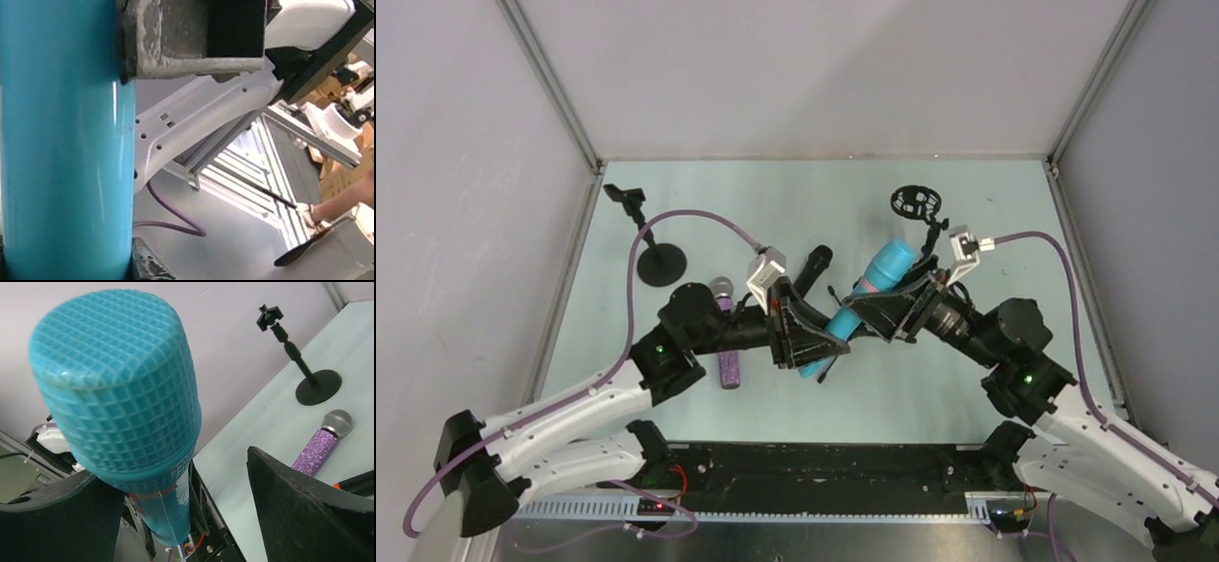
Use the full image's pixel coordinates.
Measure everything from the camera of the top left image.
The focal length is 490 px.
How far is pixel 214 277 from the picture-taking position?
70.4 centimetres

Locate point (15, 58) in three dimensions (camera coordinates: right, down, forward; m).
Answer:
(-0.037, -0.018, 0.102)

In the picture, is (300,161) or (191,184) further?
(300,161)

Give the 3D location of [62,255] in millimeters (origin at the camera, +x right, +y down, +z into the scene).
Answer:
(-28, 26, 105)

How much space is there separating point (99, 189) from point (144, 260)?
0.073ft

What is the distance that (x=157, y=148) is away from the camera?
0.480 meters

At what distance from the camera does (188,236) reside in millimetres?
734

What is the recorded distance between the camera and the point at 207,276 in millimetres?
696

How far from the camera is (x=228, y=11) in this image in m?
0.161

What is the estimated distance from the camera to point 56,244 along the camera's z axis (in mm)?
105

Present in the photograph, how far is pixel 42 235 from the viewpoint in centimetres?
10.4

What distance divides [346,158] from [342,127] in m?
0.081

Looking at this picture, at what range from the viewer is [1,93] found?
106 millimetres

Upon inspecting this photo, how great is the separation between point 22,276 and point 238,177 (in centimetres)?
88.0

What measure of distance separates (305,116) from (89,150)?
53.17 inches

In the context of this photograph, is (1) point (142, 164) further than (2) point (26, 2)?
Yes

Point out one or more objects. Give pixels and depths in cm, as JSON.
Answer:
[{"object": "turquoise-blue microphone", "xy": [63, 140], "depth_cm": 10.3}]

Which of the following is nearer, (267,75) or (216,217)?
(267,75)
